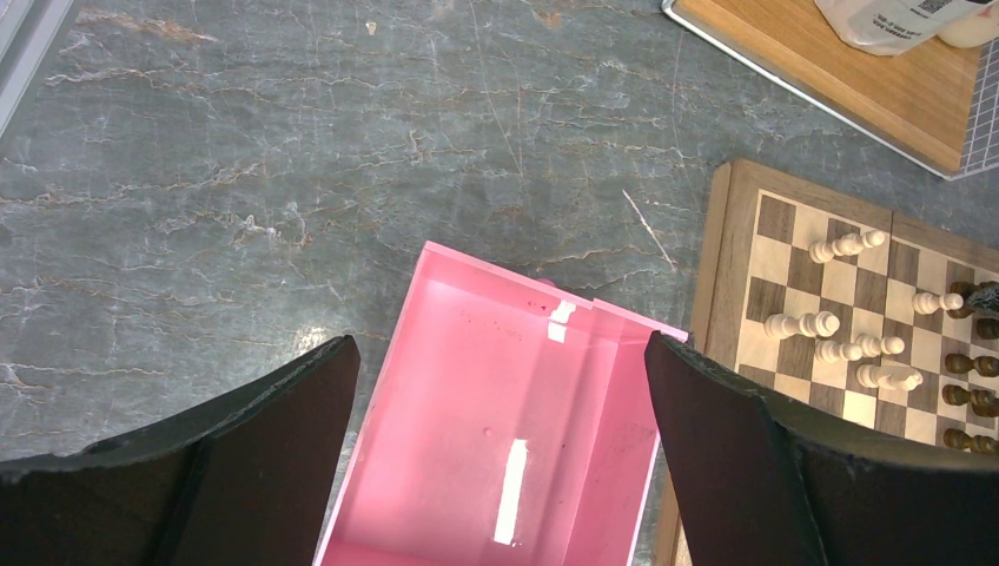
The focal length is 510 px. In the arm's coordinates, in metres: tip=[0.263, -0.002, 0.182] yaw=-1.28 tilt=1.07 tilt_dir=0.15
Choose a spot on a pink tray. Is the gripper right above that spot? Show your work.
Pink tray: pixel (501, 468)
Spot straight below the gripper: (434, 359)
Gap right in the picture ≈ 0.042 m
Gap up in the picture ≈ -0.066 m
Picture right, in the arm's axes = (cos(yaw), sin(yaw)) = (cos(-1.28), sin(-1.28)) = (0.287, -0.958)
Picture up, in the arm's axes = (-sin(yaw), cos(yaw)) = (0.958, 0.287)
Move = gap right · picture right + gap up · picture up = 0.042 · (0.287, -0.958) + (-0.066) · (0.958, 0.287) = (-0.051, -0.059) m
New position = tip + move = (0.263, -0.002) + (-0.051, -0.059) = (0.212, -0.061) m
Distance to move = √((-0.051)² + (-0.059)²) = 0.078 m
Lined up (within 0.02 m)? 0.078 ≥ 0.02, so no
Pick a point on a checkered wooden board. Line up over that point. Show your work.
Checkered wooden board: pixel (861, 288)
Spot straight below the gripper: (434, 359)
Gap right in the picture ≈ 0.311 m
Gap up in the picture ≈ 0.053 m
Picture right, in the arm's axes = (cos(yaw), sin(yaw)) = (cos(-1.28), sin(-1.28)) = (0.287, -0.958)
Picture up, in the arm's axes = (-sin(yaw), cos(yaw)) = (0.958, 0.287)
Move = gap right · picture right + gap up · picture up = 0.311 · (0.287, -0.958) + 0.053 · (0.958, 0.287) = (0.140, -0.283) m
New position = tip + move = (0.263, -0.002) + (0.140, -0.283) = (0.403, -0.285) m
Distance to move = √(0.140² + (-0.283)²) = 0.316 m
Lined up to begin with (within 0.02 m)? 0.316 ≥ 0.02, so no
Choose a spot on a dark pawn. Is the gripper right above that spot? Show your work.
Dark pawn: pixel (959, 364)
Spot straight below the gripper: (434, 359)
Gap right in the picture ≈ 0.399 m
Gap up in the picture ≈ -0.003 m
Picture right, in the arm's axes = (cos(yaw), sin(yaw)) = (cos(-1.28), sin(-1.28)) = (0.287, -0.958)
Picture up, in the arm's axes = (-sin(yaw), cos(yaw)) = (0.958, 0.287)
Move = gap right · picture right + gap up · picture up = 0.399 · (0.287, -0.958) + (-0.003) · (0.958, 0.287) = (0.112, -0.383) m
New position = tip + move = (0.263, -0.002) + (0.112, -0.383) = (0.375, -0.385) m
Distance to move = √(0.112² + (-0.383)²) = 0.399 m
Lined up (within 0.02 m)? 0.399 ≥ 0.02, so no
